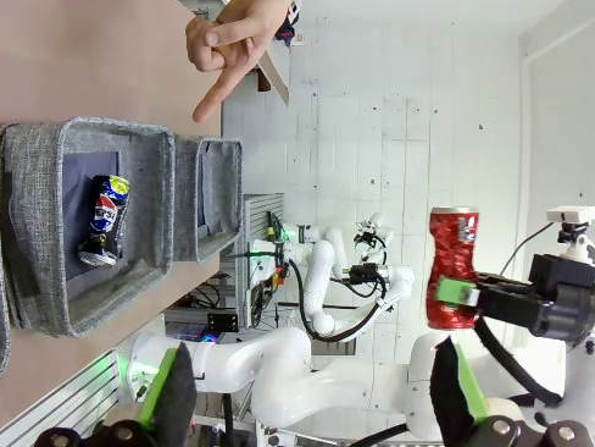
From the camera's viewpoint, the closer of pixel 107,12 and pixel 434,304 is pixel 434,304.
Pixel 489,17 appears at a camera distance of 281.8 centimeters.
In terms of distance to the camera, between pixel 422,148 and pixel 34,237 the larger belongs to pixel 422,148.
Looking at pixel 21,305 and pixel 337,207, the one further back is pixel 337,207.
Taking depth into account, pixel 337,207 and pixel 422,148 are 82.7 centimeters apart.
